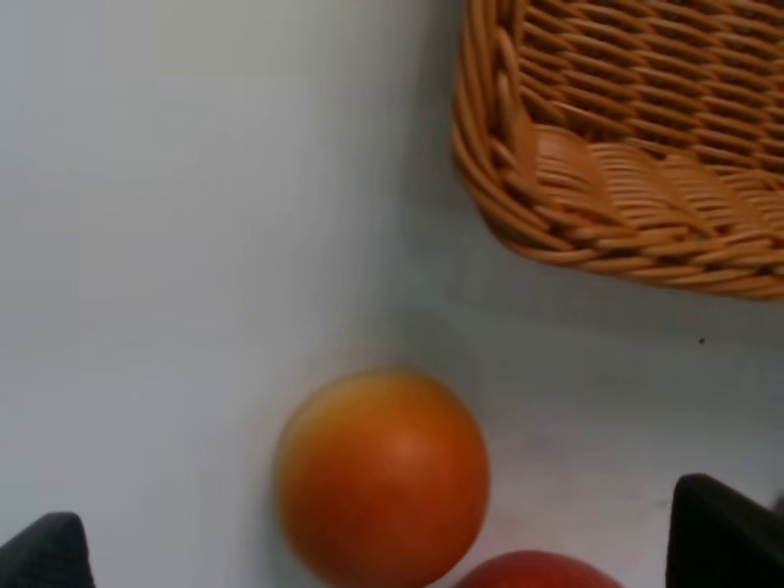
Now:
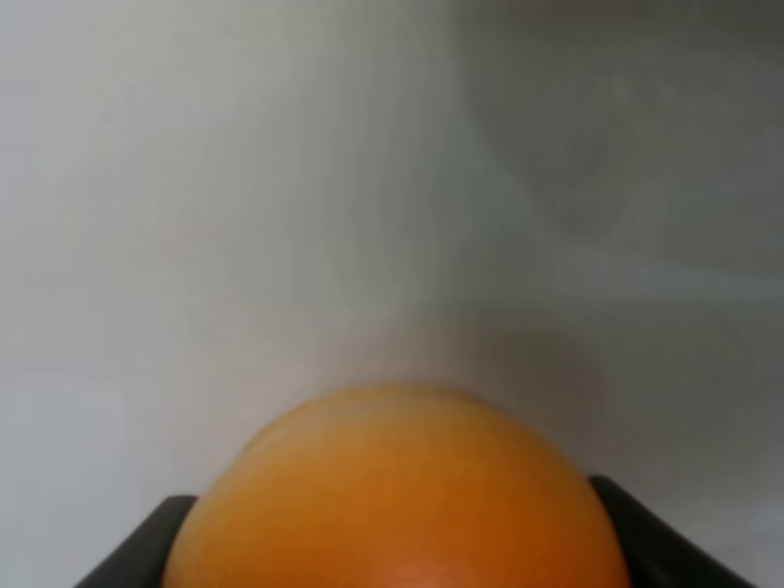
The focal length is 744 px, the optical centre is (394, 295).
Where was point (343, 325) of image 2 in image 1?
[350, 317]
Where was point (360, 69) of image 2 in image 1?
[367, 195]
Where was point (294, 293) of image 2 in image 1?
[327, 301]
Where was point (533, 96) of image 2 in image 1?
[444, 209]
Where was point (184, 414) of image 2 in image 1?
[264, 365]
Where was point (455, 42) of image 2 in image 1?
[410, 185]
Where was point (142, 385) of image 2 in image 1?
[244, 349]
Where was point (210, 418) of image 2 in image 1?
[277, 367]
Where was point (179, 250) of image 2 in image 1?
[271, 279]
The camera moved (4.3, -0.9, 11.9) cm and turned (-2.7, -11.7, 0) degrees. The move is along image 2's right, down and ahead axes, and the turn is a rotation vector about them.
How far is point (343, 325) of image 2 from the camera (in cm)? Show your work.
Same point in image 1: (350, 317)
Lens distortion: small
Corrected for the turn = (350, 317) rotated by (2.7, 11.7, 0) degrees = (503, 282)
Shift in x = 503 - 343 = 160 px
Pixels from centre = 503 - 394 = 109 px
Depth = (focal length * move right - pixels from centre * move ahead) / shift = (744 * 4.3 - 109 * 11.9) / 160 = (3199.2 - 1297.1) / 160 = 1902.1 / 160 = 11.9 cm
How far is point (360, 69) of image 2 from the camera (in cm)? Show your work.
Same point in image 1: (367, 195)
Lens distortion: small
Corrected for the turn = (367, 195) rotated by (2.7, 11.7, 0) degrees = (521, 157)
Shift in x = 521 - 360 = 161 px
Pixels from centre = 521 - 394 = 127 px
Depth = (focal length * move right - pixels from centre * move ahead) / shift = (744 * 4.3 - 127 * 11.9) / 161 = (3199.2 - 1511.3) / 161 = 1687.9 / 161 = 10.5 cm
